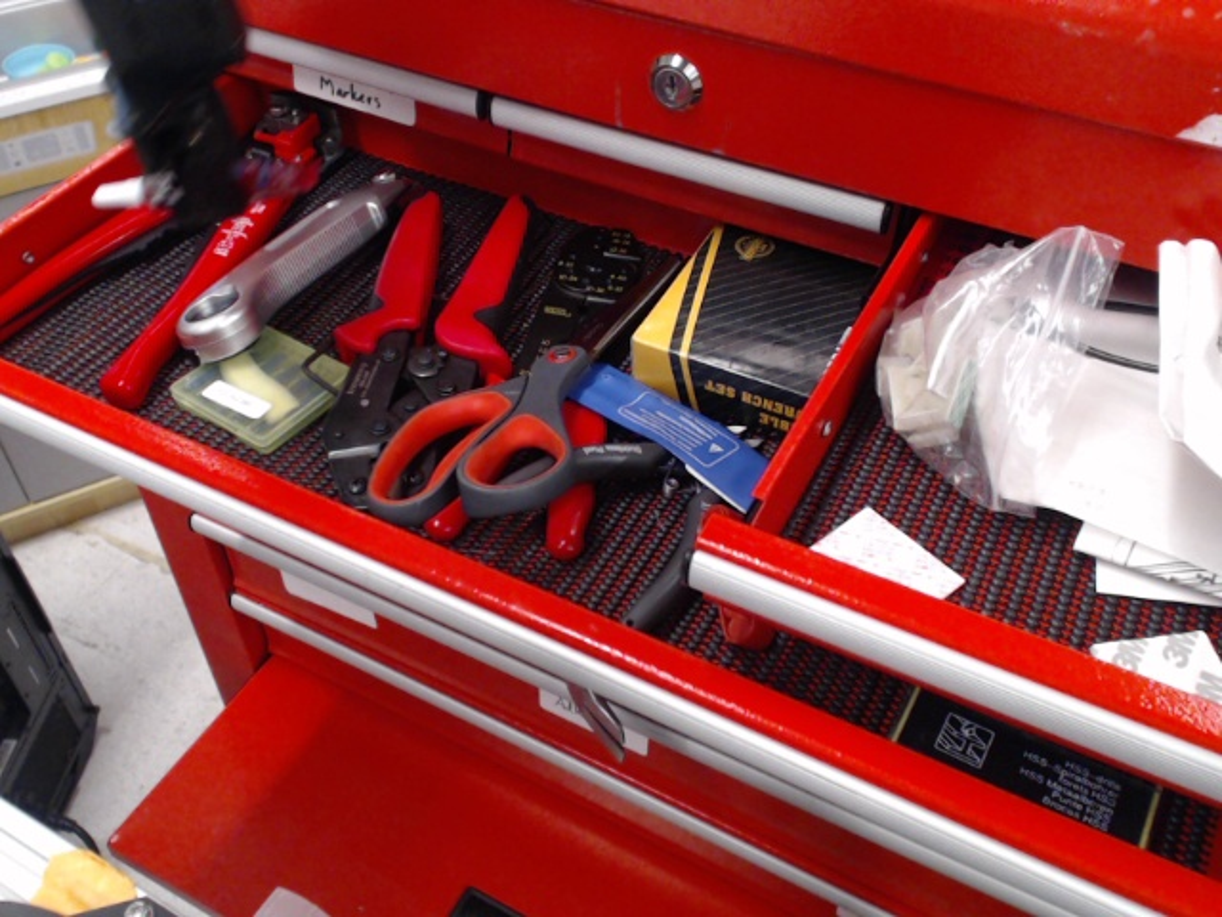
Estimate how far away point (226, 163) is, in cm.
41.9
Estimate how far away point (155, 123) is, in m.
0.373
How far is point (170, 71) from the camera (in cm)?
39.3
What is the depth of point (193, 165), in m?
0.412
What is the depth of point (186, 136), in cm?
40.3
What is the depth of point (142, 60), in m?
0.391
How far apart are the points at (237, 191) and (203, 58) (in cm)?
5.2
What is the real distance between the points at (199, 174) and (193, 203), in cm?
1.3
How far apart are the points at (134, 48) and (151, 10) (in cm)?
1.5
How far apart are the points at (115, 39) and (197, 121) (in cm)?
3.5
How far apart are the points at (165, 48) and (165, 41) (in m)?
0.003
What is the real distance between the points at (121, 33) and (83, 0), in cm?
1.4
